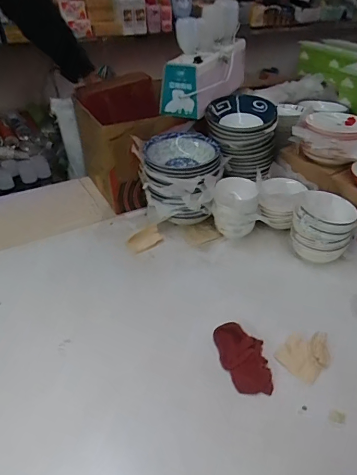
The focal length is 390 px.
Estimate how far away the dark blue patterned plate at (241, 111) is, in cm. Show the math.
Edges: (206, 108), (277, 117)
Real size: about 20.0 cm
Size in pixels = sqrt((277 - 206)^2 + (117 - 108)^2) = 72 px
Depth = focal length * real size / size in pixels = 390 * 20.0 / 72 = 108.3 cm
